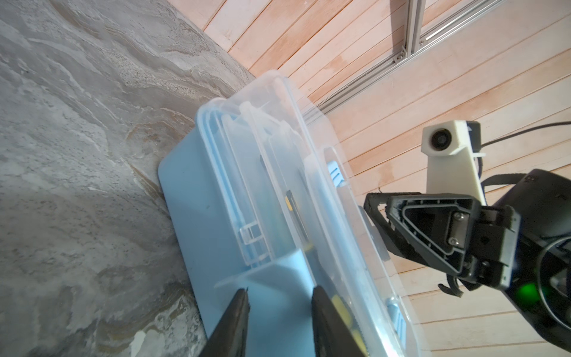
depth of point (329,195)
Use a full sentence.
The camera is separated from point (329,195) by 11.6 centimetres.

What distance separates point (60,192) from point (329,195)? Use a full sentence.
Point (60,192) and point (329,195) are 15.8 centimetres apart.

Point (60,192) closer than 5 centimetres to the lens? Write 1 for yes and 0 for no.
0

